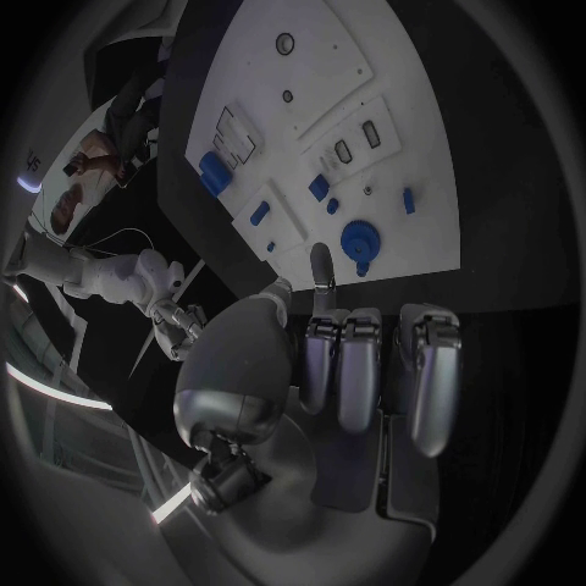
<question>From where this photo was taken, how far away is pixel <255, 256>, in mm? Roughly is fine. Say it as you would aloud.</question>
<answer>Four hundred fifteen millimetres.</answer>
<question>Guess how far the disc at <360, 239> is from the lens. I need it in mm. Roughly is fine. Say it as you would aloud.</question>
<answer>Two hundred seventeen millimetres.</answer>
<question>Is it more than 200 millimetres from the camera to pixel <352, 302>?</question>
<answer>Yes.</answer>
